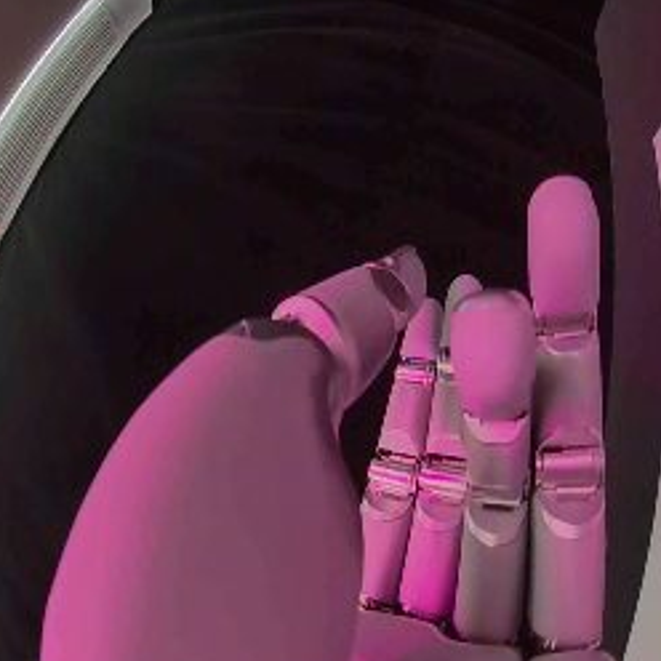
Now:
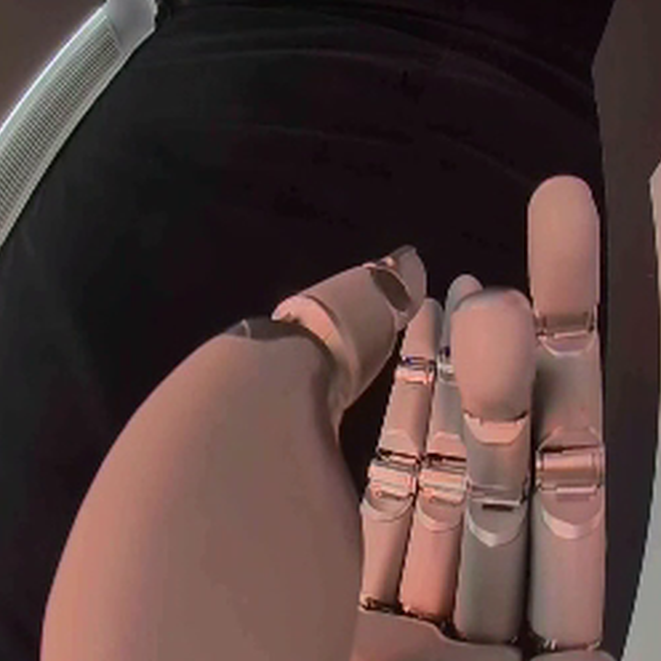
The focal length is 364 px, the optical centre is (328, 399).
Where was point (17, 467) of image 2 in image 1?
[24, 454]
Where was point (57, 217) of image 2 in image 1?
[58, 204]
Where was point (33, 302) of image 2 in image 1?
[36, 289]
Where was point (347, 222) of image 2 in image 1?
[350, 195]
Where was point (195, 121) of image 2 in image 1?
[195, 101]
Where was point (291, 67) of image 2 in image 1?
[290, 45]
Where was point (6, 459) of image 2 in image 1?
[13, 447]
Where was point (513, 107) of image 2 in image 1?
[514, 78]
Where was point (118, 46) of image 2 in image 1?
[115, 30]
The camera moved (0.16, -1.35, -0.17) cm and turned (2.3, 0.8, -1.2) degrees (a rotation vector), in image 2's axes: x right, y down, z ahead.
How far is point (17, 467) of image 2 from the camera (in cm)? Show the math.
Same point in image 1: (24, 454)
Lens distortion: too large to triangulate
Depth by eye ≈ 67.3 cm
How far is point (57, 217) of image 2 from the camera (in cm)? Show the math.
Same point in image 1: (58, 204)
Lens distortion: too large to triangulate
Depth by eye ≈ 84.0 cm
